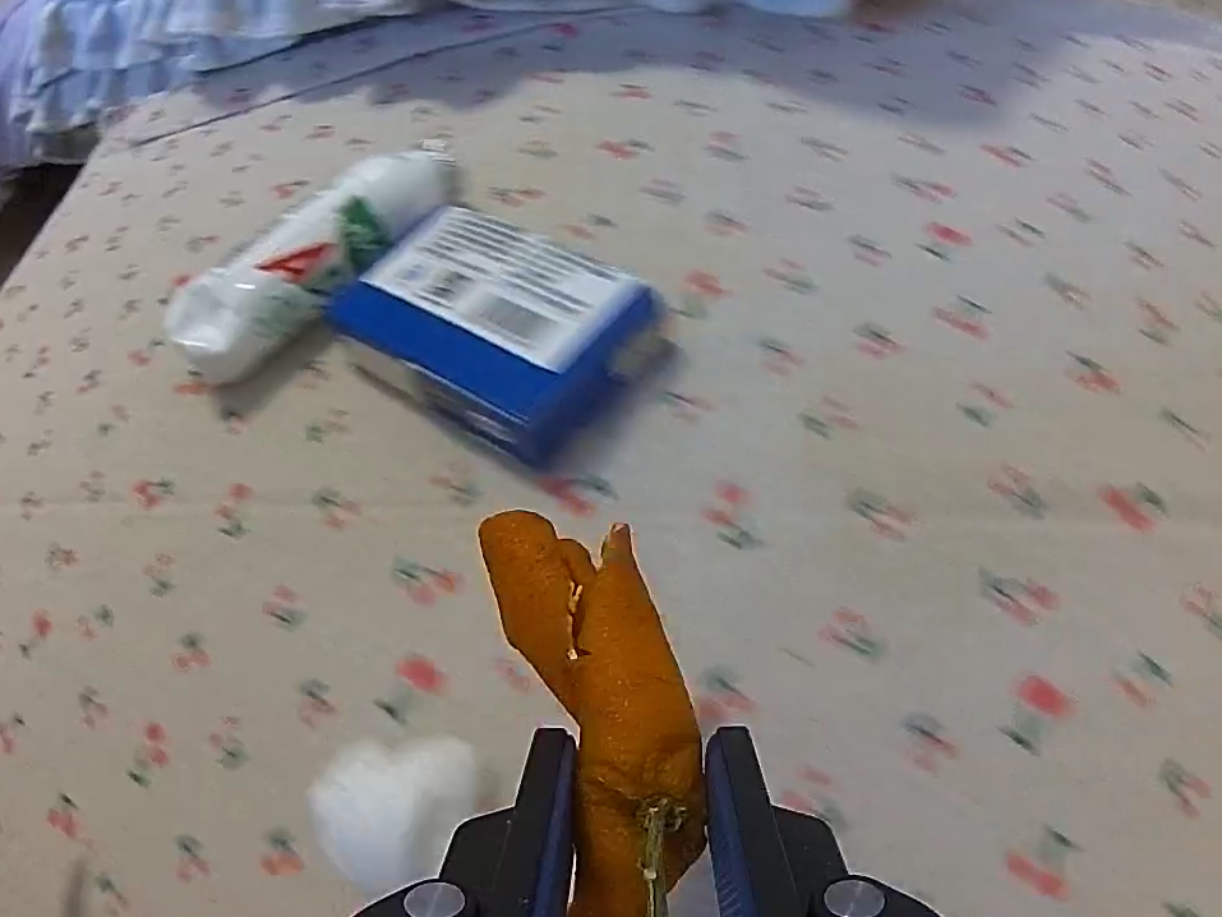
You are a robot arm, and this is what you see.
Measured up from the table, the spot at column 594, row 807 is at 6.2 centimeters.
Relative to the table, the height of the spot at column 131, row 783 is 0.0 centimeters.
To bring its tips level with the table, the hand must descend 4.4 centimeters.
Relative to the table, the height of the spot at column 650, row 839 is 6.2 centimeters.
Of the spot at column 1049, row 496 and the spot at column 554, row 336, the spot at column 554, row 336 is higher.
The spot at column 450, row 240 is 2.3 centimeters above the table.
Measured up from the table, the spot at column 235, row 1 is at 6.3 centimeters.
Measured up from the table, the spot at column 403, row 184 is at 2.8 centimeters.
